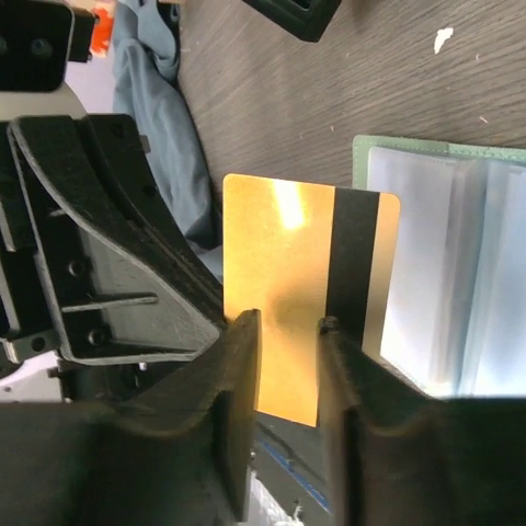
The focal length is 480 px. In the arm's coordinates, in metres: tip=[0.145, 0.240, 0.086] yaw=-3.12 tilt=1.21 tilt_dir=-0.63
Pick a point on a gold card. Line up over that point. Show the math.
Gold card: at (310, 232)
Spot straight below the gripper: (287, 326)
Gap right in the image ≈ 0.005 m
Gap up in the image ≈ 0.031 m
Image right, in the arm's axes = (cos(yaw), sin(yaw)) = (cos(-3.12), sin(-3.12)) = (-1.000, -0.022)
Image up, in the arm's axes = (-sin(yaw), cos(yaw)) = (0.022, -1.000)
Move = gap right * image right + gap up * image up = 0.005 * (-1.000, -0.022) + 0.031 * (0.022, -1.000) = (-0.004, -0.031) m
Target = tip + move = (0.145, 0.240) + (-0.004, -0.031) = (0.141, 0.209) m
Distance to move = sqrt((-0.004)^2 + (-0.031)^2) = 0.031 m
Lined up already (within 0.02 m)? 0.031 >= 0.02, so no
